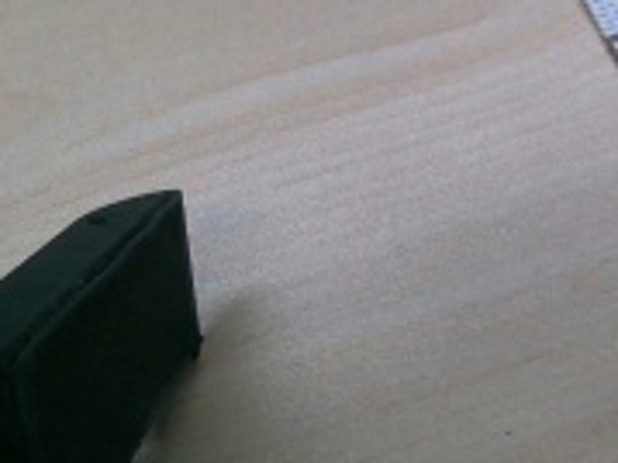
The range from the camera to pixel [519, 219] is 10.3 centimeters.
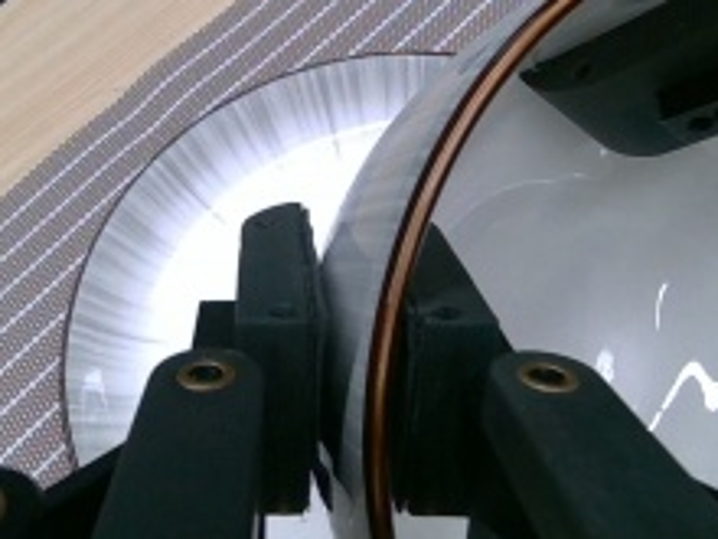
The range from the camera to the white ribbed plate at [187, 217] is 23.0 centimeters.
